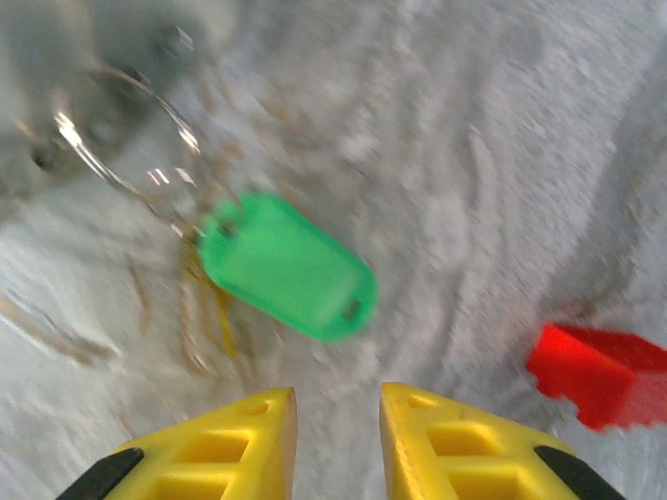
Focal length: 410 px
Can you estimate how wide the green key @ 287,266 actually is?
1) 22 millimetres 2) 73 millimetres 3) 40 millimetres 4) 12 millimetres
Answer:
1
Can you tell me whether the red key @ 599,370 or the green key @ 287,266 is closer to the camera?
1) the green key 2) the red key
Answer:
1
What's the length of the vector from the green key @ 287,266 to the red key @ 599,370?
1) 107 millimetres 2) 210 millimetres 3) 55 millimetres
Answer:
1
